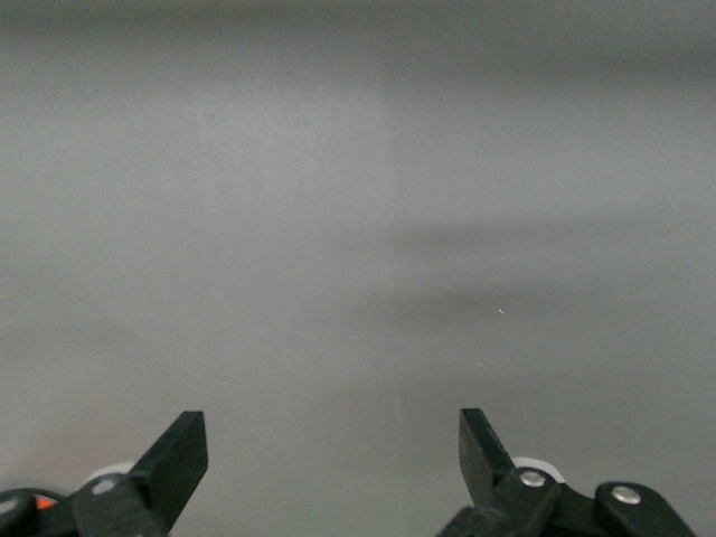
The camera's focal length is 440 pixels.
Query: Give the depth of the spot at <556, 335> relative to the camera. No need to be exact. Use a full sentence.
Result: Measured from the camera, the spot at <556, 335> is 56 centimeters away.
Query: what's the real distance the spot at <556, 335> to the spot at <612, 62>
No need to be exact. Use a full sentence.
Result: In the real scene, the spot at <556, 335> and the spot at <612, 62> are separated by 33 centimeters, point to point.
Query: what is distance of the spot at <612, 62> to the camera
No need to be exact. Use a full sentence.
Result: The z-distance from the camera to the spot at <612, 62> is 47 centimeters.
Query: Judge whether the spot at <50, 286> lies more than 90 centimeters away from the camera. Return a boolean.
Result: false
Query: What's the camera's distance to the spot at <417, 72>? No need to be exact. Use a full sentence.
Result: The range from the camera to the spot at <417, 72> is 47 centimeters.
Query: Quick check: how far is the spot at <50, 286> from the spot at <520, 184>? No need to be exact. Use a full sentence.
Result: The 3D distance between the spot at <50, 286> and the spot at <520, 184> comes to 59 centimeters.
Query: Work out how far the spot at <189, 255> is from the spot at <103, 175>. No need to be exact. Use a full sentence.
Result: The segment joining the spot at <189, 255> and the spot at <103, 175> has a length of 13 centimeters.
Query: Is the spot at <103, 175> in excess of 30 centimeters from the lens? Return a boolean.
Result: true
